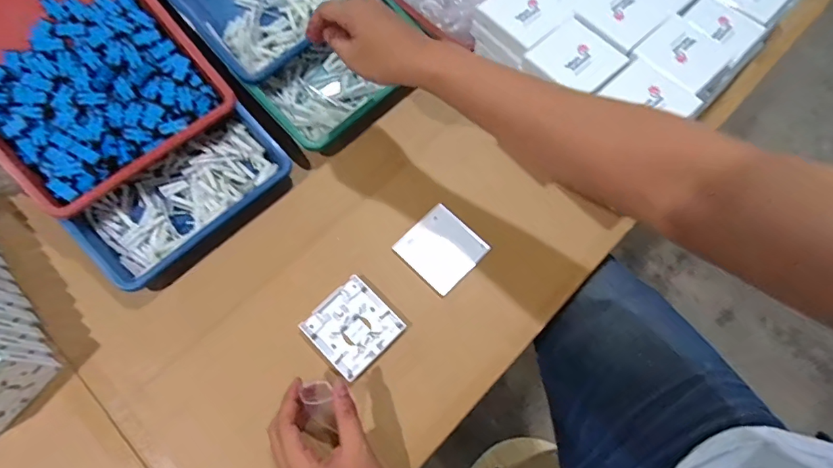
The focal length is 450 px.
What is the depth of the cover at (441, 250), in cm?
55.4
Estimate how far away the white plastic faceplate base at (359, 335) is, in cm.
51.9
